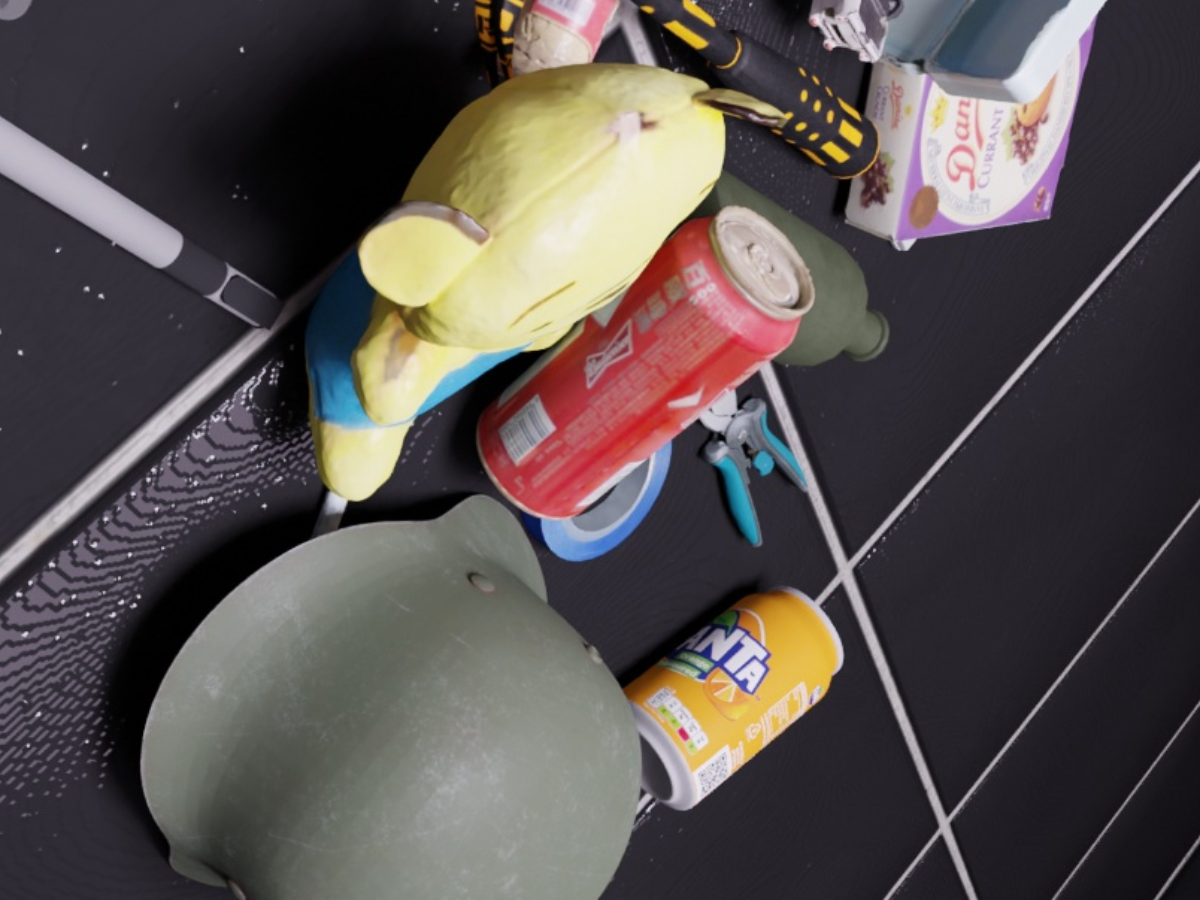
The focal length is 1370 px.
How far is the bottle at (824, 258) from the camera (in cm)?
70.6
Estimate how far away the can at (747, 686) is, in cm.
84.2
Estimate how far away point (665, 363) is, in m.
0.569
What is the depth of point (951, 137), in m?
0.753
